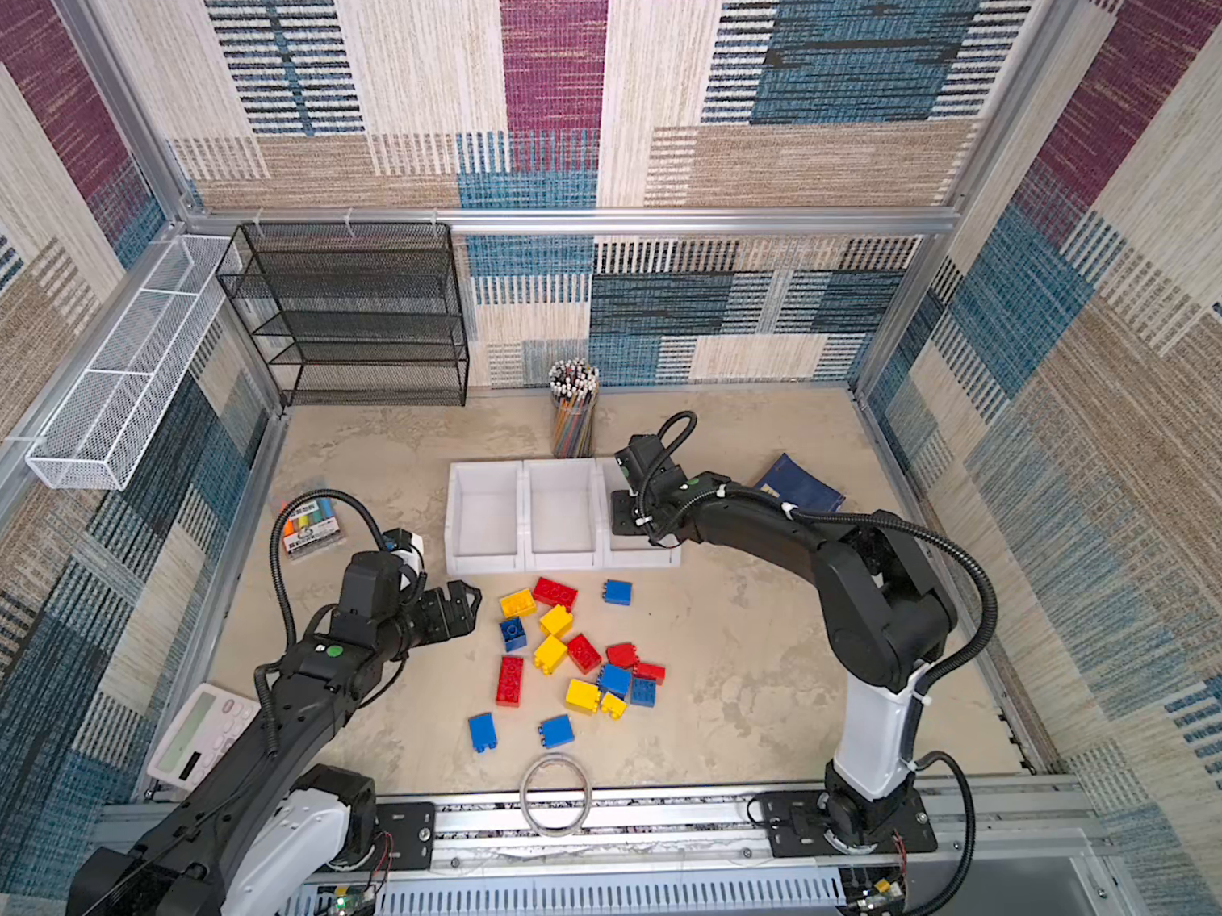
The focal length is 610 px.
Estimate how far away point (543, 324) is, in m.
1.15
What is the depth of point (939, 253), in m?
1.01
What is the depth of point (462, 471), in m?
1.01
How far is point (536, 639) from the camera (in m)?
0.90
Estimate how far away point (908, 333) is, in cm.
111.5
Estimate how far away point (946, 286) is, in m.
1.01
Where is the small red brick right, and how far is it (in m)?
(647, 670), 0.875 m
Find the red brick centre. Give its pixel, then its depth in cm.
(579, 650), 88.4 cm
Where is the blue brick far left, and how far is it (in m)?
(483, 731), 0.818 m
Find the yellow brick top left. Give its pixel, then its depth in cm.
(521, 605), 93.2 cm
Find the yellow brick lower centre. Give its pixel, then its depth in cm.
(552, 651), 87.1 cm
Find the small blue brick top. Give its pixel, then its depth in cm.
(614, 592), 94.5 cm
